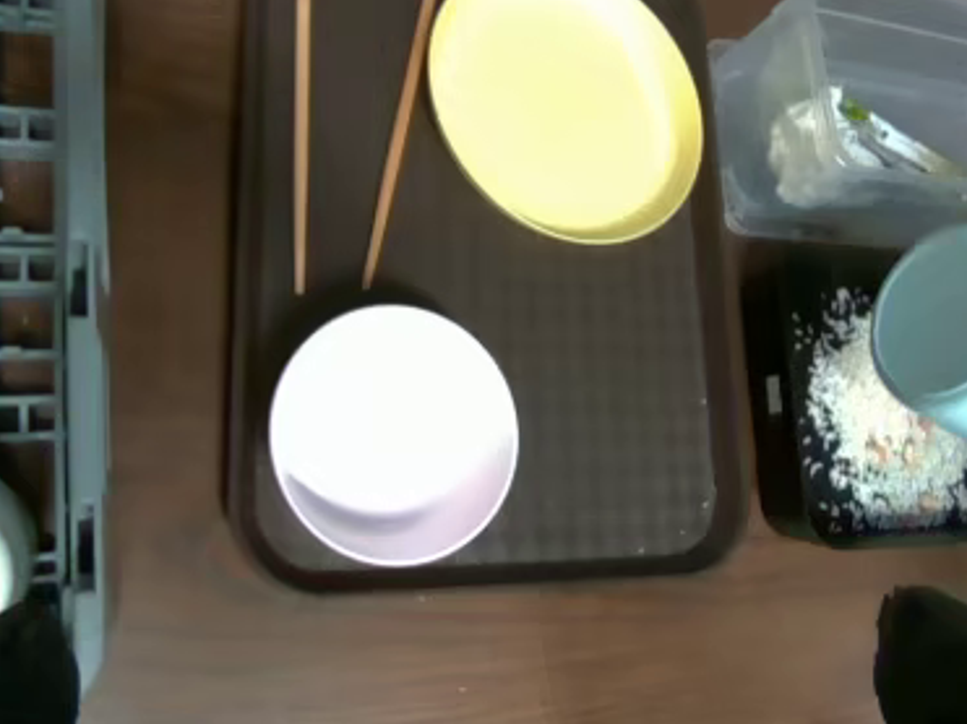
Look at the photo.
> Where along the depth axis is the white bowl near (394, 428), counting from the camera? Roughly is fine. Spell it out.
Forty-three centimetres
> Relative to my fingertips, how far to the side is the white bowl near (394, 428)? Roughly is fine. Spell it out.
Three centimetres left
